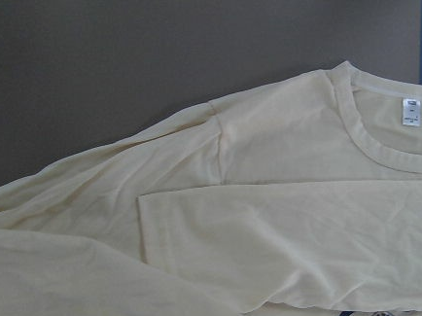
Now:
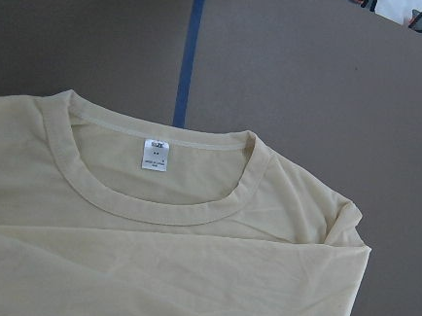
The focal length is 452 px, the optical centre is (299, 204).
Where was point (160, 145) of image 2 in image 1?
[414, 103]
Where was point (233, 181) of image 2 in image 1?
out of view
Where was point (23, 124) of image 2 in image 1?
[318, 95]
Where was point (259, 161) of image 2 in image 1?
out of view
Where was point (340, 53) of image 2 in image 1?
out of view
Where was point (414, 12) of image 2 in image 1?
out of view
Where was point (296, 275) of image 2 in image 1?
out of view
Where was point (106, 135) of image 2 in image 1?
[374, 98]
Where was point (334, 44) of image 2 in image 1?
out of view
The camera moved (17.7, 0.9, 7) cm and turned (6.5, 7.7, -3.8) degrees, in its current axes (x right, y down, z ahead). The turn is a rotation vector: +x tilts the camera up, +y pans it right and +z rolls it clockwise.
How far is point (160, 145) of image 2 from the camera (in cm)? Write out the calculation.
Same point in image 1: (414, 103)
Lens distortion: small
Corrected for the turn = (414, 103) rotated by (-6.5, -7.7, 3.8) degrees = (354, 163)
Parallax in x = 354 - 160 = 194 px
Pixels from centre = 354 - 299 = 55 px
Depth = (focal length * move right - pixels from centre * move ahead) / parallax = (452 * 17.7 - 55 * 7) / 194 = (8000.4 - 385) / 194 = 7615.4 / 194 = 39.3 cm
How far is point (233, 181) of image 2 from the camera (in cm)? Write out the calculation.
Same point in image 1: out of view, so can't triangulate
Depth ≈ 42.2 cm
